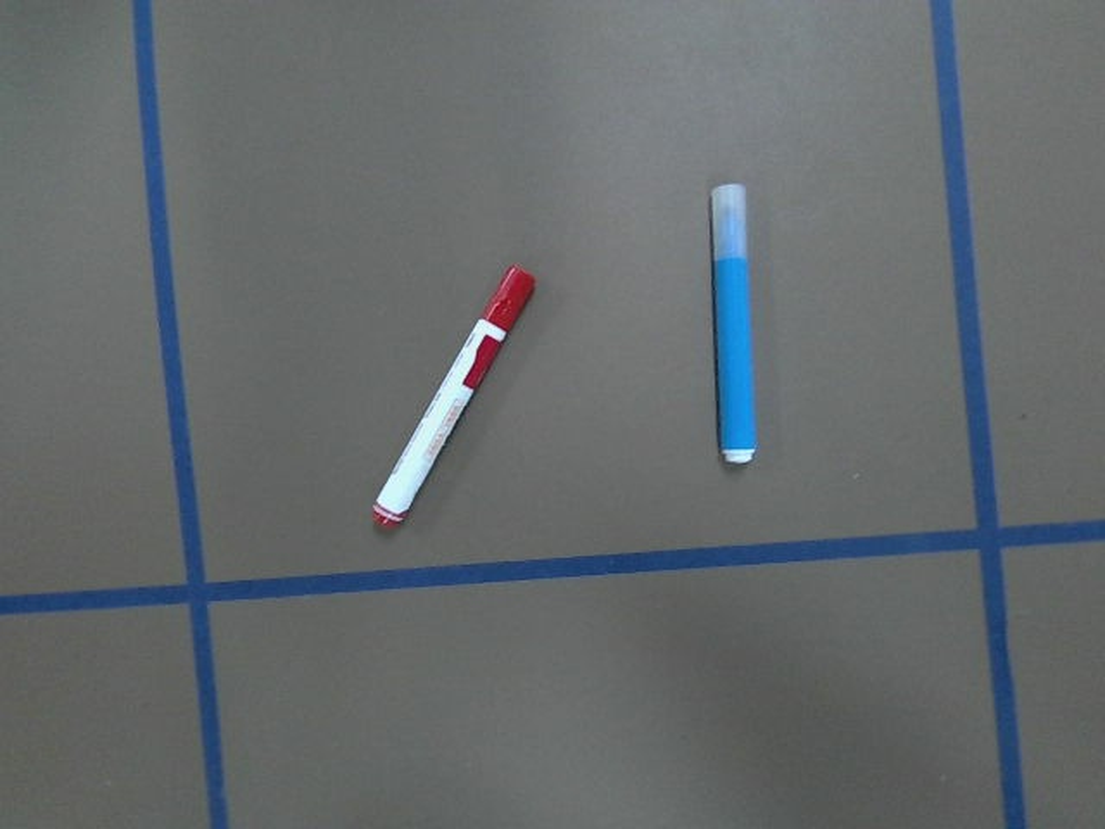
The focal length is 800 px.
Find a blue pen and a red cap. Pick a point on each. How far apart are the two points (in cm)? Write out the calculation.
Blue pen: pixel (727, 199), depth ≈ 37.9 cm
Red cap: pixel (511, 294), depth ≈ 38.6 cm
Gap across the image ≈ 11.2 cm
Depth gap = 38.6 - 37.9 = 0.7 cm
Total distance = sqrt(gap across the image^2 + depth gap^2) = sqrt(11.2^2 + 0.7^2) = 11.2 cm
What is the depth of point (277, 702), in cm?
40.7
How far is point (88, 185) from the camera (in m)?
0.417
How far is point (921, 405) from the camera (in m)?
0.381
